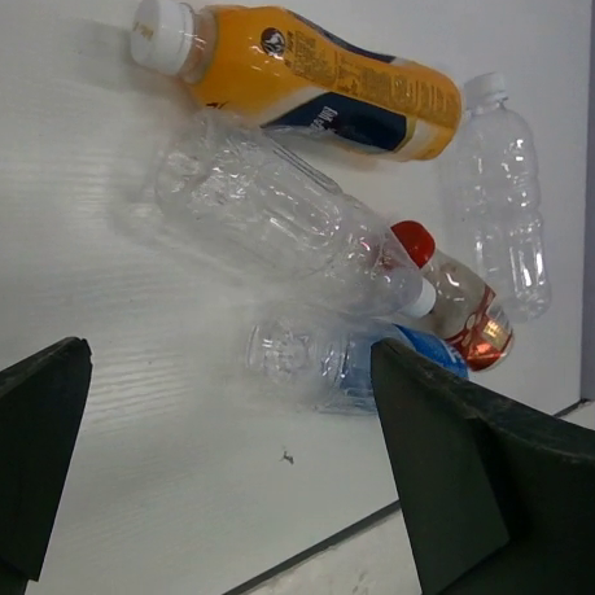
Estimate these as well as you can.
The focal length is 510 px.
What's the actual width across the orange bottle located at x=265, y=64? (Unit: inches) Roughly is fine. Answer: About 2 inches.
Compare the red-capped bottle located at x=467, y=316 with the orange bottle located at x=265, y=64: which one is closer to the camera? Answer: The orange bottle.
